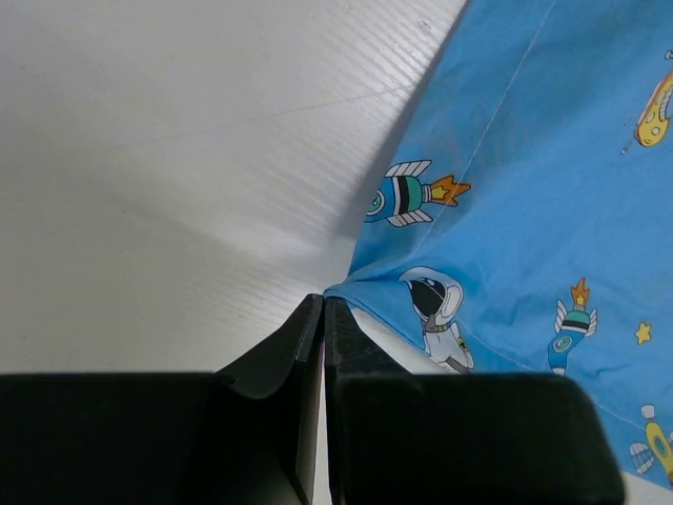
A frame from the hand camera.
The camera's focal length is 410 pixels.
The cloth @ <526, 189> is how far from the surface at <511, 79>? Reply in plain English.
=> The actual distance between the surface at <511, 79> and the cloth @ <526, 189> is close to 4.6 cm.
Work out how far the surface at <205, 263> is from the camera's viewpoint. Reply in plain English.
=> The z-distance from the camera to the surface at <205, 263> is 17.3 cm.
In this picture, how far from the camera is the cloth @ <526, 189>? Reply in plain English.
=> Measured from the camera, the cloth @ <526, 189> is 17.9 cm away.
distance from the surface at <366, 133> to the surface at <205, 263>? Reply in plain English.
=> The segment joining the surface at <366, 133> and the surface at <205, 263> has a length of 8.6 cm.
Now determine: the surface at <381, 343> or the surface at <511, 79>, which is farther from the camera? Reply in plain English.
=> Of the surface at <381, 343> and the surface at <511, 79>, the more distant from the viewpoint is the surface at <381, 343>.
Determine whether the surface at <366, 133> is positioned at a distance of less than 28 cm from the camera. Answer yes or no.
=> Yes
